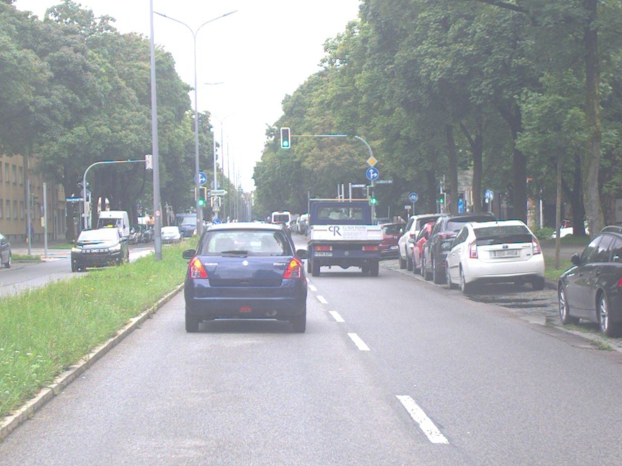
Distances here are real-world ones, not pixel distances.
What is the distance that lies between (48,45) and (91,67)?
4180 millimetres

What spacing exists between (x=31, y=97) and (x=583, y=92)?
28.6 metres

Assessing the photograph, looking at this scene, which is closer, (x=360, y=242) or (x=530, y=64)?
(x=530, y=64)

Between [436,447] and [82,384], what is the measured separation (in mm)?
4817

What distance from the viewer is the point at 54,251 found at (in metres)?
78.4

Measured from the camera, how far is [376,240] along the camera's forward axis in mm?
46943

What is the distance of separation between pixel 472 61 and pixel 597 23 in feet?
27.2

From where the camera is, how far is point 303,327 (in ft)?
79.8

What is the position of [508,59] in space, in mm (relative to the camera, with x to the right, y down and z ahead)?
(5023, -4394, 43891)

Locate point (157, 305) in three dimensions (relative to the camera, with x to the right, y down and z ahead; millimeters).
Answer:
(-2390, 1125, 26610)

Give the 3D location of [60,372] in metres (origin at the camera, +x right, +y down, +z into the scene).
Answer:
(-2.16, 1.20, 14.76)

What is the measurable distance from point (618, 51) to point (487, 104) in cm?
1021

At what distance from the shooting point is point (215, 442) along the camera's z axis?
11889 mm

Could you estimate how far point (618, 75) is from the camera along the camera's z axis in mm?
41699

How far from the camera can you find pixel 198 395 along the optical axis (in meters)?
15.0

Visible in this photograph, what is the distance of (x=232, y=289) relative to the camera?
22.5 meters

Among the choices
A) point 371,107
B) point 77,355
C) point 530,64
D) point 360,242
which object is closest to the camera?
point 77,355

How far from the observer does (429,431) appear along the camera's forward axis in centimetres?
1262

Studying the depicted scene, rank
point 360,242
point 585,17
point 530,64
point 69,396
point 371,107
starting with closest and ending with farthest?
point 69,396 < point 585,17 < point 530,64 < point 360,242 < point 371,107

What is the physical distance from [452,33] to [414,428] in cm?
3363

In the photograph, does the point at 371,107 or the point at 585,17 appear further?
the point at 371,107

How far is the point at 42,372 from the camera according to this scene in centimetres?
1366

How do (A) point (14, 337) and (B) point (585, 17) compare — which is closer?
(A) point (14, 337)
